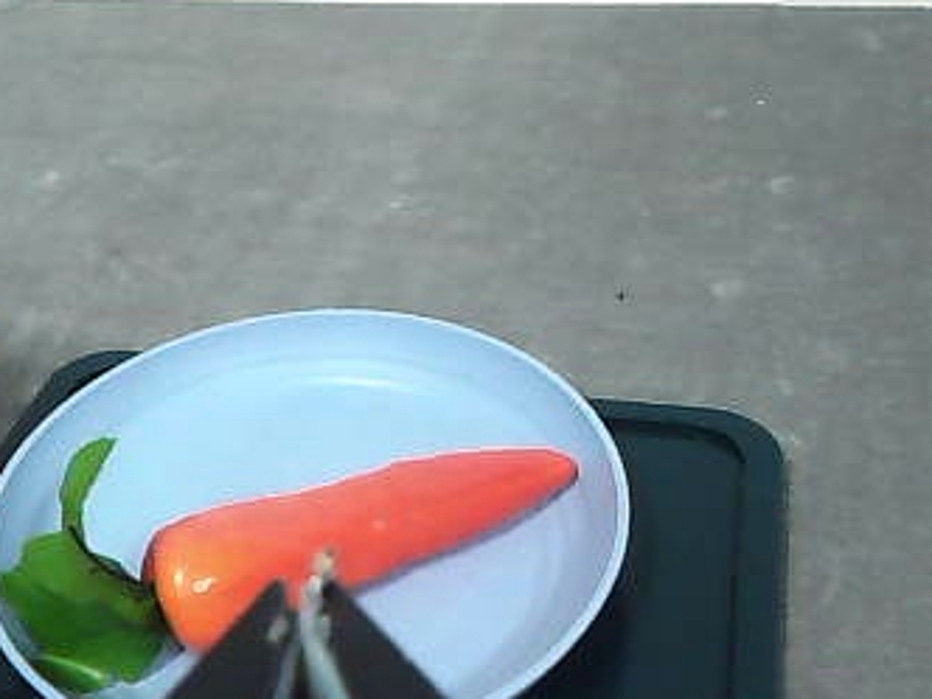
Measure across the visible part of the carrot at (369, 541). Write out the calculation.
Physical size ≈ 3.0 cm
Edges: (345, 479), (383, 576)
Size in the image = √((383 - 345)² + (576 - 479)²) = 104 px
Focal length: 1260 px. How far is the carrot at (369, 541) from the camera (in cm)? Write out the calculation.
Distance from the camera = focal length · physical size / size in the image = 1260 · 3.0 / 104 = 36.3 cm
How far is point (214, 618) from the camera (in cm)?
34.7
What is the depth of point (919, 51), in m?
0.628
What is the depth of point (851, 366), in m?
0.450
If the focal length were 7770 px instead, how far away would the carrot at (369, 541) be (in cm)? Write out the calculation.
Distance from the camera = focal length · physical size / size in the image = 7770 · 3.0 / 104 = 224.1 cm
